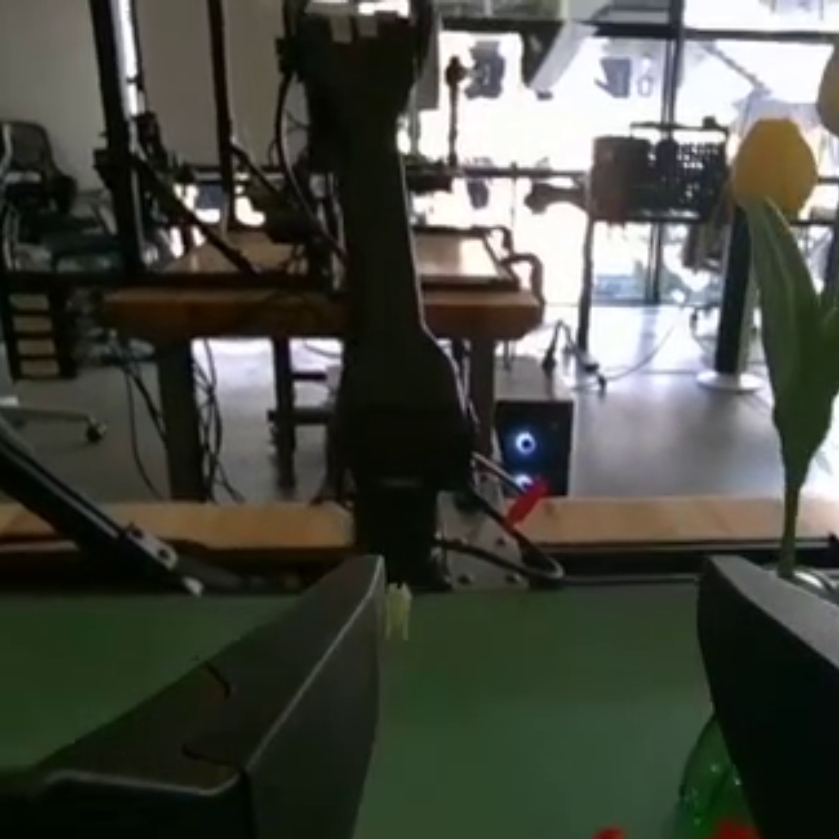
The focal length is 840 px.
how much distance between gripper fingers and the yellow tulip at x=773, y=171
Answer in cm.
Estimated at 33.0 cm.

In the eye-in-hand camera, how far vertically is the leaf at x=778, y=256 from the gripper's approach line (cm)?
Offset is 1.0 cm up.

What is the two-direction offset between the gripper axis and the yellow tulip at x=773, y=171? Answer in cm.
The gripper should go 12.1 cm to the right and 4.3 cm up.

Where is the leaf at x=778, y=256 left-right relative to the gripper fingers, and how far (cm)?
Just about 11.4 cm to the right.

